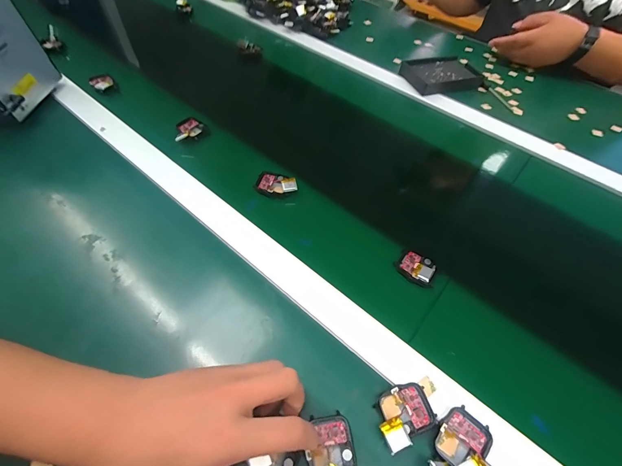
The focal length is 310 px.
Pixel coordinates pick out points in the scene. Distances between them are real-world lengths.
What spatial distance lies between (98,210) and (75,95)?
0.225 meters

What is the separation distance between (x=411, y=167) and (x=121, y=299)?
945 mm

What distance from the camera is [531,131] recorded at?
54.2 centimetres

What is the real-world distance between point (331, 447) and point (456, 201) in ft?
3.299

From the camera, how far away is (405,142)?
99.6 centimetres

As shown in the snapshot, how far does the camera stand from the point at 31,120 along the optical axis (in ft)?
1.544

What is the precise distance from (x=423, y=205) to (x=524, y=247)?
0.335 metres

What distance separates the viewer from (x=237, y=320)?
1.038 metres

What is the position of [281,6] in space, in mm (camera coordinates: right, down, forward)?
(-65, -510, 689)

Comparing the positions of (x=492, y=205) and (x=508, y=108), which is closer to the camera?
(x=508, y=108)

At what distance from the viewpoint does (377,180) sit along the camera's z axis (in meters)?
1.066

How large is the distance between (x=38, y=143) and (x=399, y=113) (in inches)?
34.64

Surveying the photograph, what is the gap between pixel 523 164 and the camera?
3.127 ft

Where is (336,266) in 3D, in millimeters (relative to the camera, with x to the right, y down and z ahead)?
(97, 126, 1151)

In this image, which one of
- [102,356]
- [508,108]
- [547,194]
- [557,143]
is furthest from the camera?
[547,194]

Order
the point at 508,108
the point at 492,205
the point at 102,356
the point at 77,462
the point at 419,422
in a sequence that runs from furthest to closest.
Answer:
the point at 492,205, the point at 508,108, the point at 102,356, the point at 419,422, the point at 77,462

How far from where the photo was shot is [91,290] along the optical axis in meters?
0.336

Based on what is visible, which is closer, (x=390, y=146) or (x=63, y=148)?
(x=63, y=148)

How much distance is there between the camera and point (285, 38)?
0.684 meters

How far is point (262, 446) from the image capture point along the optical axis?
202 millimetres

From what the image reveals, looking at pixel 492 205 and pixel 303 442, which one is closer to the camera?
pixel 303 442

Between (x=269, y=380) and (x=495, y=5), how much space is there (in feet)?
3.179

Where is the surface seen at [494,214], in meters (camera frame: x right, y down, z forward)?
(0.611, -0.062, 1.021)
